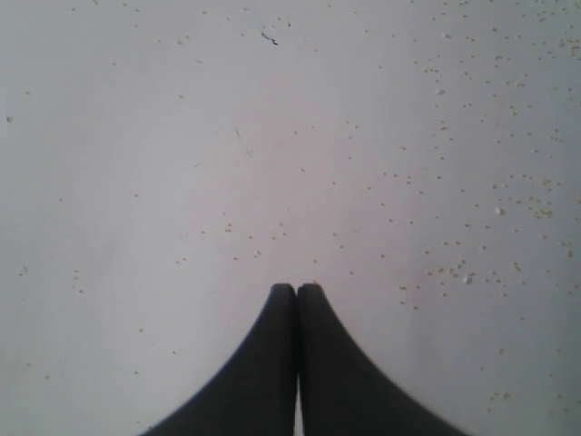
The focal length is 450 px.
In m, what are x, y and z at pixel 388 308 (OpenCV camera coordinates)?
(0.064, 0.071, 0.287)

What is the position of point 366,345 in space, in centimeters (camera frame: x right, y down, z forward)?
(4.9, 9.4, 28.6)

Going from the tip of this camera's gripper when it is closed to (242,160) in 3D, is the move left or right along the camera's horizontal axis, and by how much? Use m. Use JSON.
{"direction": "left", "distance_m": 0.033}

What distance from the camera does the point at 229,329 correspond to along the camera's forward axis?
29.3 cm

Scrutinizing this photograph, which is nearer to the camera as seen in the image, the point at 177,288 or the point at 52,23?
the point at 177,288

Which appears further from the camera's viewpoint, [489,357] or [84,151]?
[84,151]

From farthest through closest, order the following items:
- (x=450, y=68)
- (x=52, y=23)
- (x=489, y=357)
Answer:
(x=52, y=23) → (x=450, y=68) → (x=489, y=357)

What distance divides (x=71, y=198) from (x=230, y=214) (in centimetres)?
11.1

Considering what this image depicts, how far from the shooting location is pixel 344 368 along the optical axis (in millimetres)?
77

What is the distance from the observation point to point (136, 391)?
0.294m

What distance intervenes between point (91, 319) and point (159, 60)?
7.19 inches

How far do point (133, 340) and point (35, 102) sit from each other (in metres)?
0.180

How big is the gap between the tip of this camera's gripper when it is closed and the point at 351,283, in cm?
17.7

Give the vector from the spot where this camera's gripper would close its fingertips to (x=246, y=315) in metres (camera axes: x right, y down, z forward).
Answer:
(-0.030, 0.045, 0.174)

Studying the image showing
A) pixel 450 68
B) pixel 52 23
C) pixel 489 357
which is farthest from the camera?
pixel 52 23

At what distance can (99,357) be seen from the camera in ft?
0.977

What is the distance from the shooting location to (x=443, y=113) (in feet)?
0.981

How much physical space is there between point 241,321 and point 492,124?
0.209 meters

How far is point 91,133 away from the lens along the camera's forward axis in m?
0.313

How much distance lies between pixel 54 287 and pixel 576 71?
0.375 meters

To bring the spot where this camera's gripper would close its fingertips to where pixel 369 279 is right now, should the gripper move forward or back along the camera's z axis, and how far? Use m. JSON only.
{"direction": "forward", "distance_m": 0.171}

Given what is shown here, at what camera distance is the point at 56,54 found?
0.322m

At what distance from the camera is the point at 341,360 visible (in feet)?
0.261

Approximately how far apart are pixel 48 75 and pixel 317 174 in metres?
0.203

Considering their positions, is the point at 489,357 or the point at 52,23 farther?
the point at 52,23

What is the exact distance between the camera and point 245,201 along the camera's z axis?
301mm

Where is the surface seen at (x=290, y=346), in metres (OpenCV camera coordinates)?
(0.000, 0.028, 0.086)
